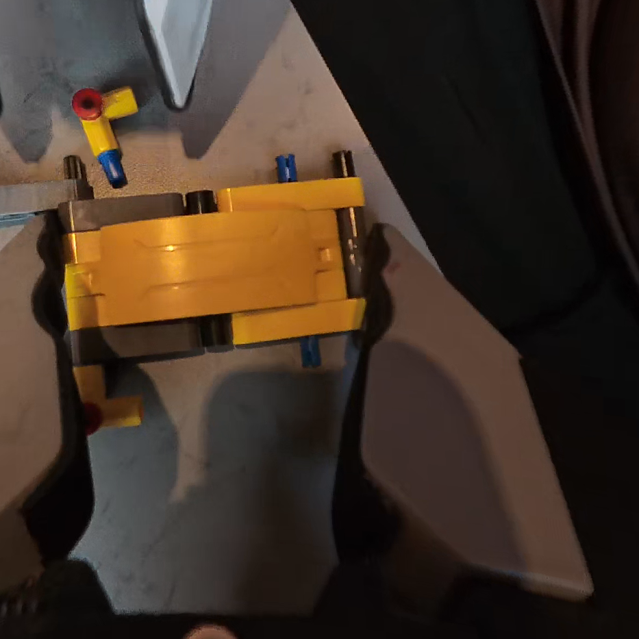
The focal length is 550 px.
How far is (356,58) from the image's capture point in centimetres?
25.4

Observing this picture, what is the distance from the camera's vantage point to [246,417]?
14.9 centimetres

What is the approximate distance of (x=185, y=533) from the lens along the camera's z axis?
14.5 cm

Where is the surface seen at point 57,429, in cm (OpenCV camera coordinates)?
(-3.7, 1.5, 7.3)

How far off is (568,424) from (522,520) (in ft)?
0.07

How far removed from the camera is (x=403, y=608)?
7.7 centimetres

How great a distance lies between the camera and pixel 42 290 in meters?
0.10

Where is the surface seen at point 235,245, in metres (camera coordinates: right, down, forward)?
(-0.021, -0.018, 0.130)

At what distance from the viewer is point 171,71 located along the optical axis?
10.9 centimetres

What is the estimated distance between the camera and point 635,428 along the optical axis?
289 mm

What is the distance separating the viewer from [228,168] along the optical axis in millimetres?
148

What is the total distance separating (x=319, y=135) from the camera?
0.502ft

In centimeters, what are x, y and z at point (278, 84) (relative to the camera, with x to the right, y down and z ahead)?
(-1.3, -6.7, 15.1)
